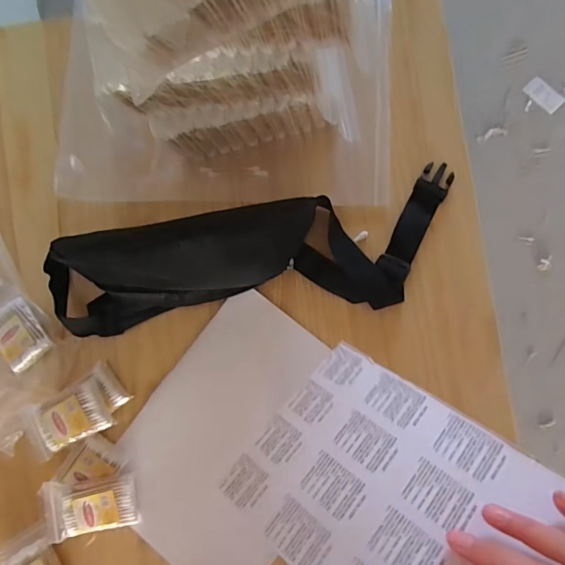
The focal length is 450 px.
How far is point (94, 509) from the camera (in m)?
0.484
